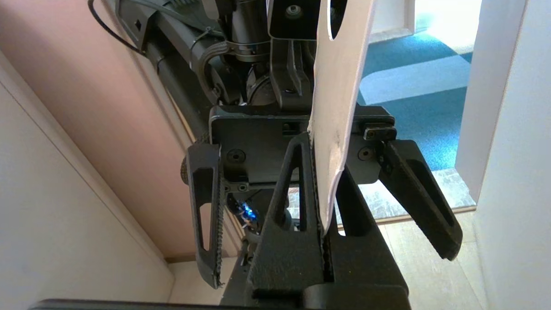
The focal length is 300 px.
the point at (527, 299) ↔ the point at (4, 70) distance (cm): 139
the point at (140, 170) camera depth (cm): 107
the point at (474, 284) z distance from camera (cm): 86
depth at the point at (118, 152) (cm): 103
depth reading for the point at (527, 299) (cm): 57
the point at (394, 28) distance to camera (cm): 238
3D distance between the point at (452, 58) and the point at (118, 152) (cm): 195
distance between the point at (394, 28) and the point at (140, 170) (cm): 224
